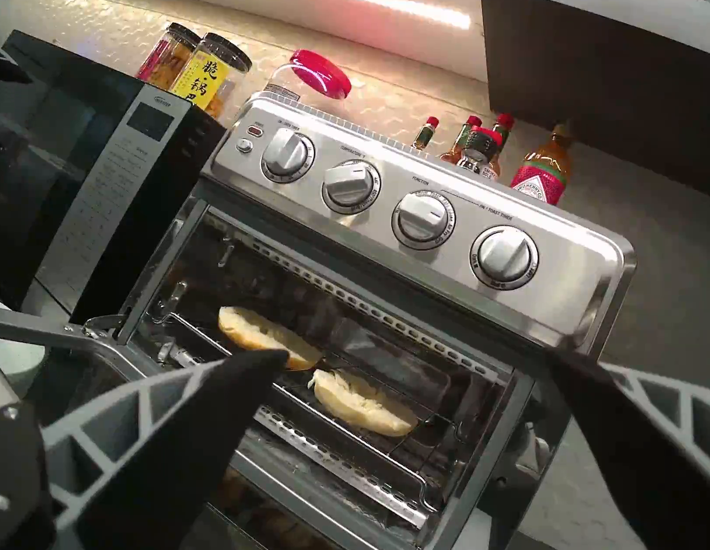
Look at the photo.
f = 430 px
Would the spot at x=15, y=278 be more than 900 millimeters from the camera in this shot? nope
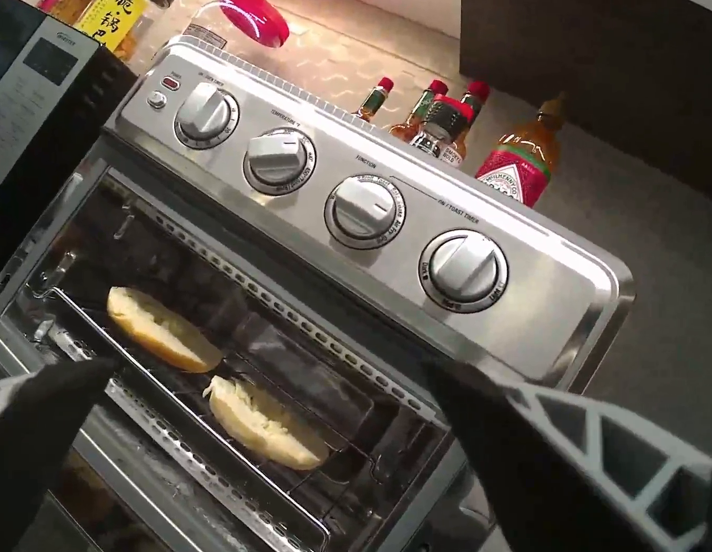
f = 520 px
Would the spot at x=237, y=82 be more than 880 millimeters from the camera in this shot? nope
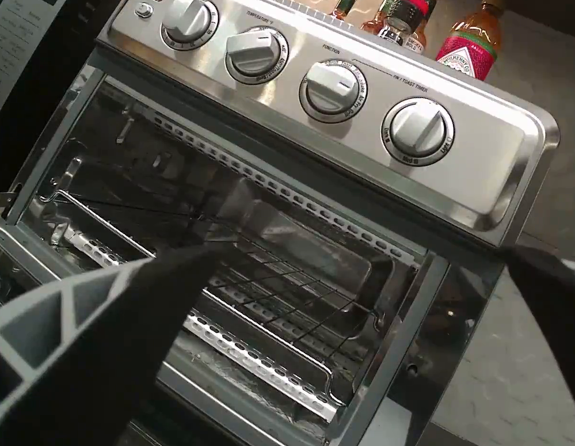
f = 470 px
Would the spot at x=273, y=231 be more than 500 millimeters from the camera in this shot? nope
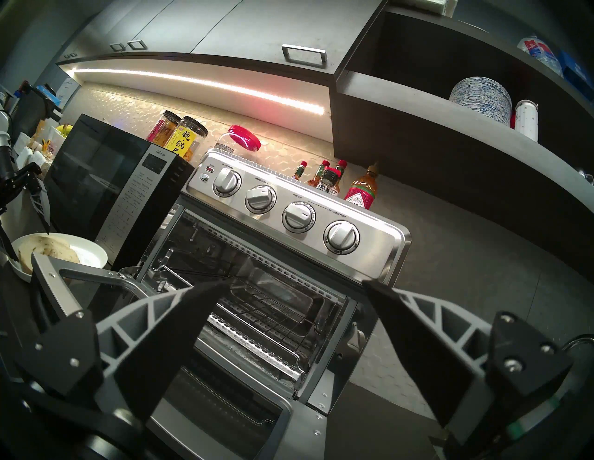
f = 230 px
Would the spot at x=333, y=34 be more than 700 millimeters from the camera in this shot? nope
